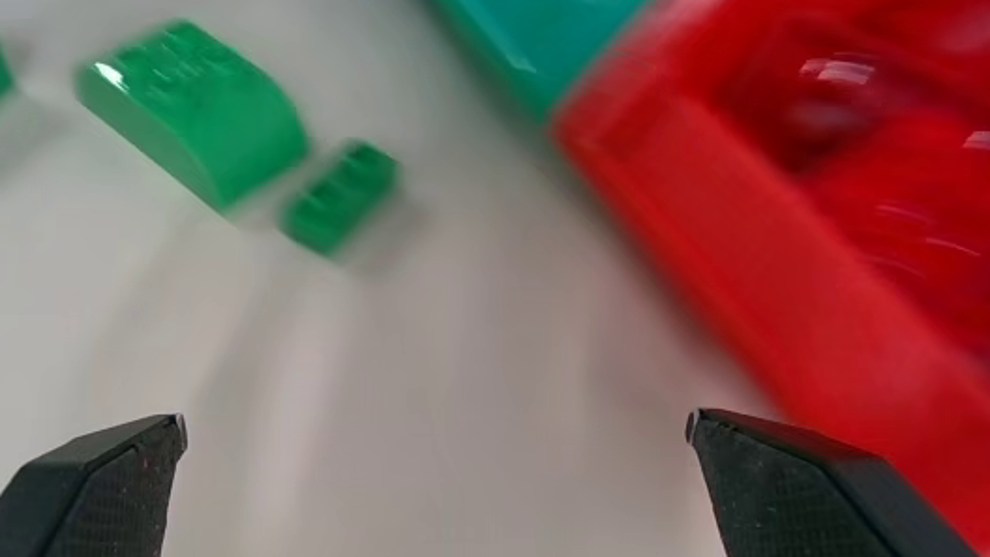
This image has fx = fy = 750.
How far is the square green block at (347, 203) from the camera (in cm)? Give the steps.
True size ≈ 1.7 cm
Opposite edges: (321, 176), (364, 220)
Apparent size = √((364 - 321)² + (220 - 176)²) = 62 px
Distance = focal length × true size / apparent size = 750 × 1.7 / 62 = 20.6 cm
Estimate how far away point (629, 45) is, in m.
0.167
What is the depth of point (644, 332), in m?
0.175
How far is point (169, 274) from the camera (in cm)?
18.5
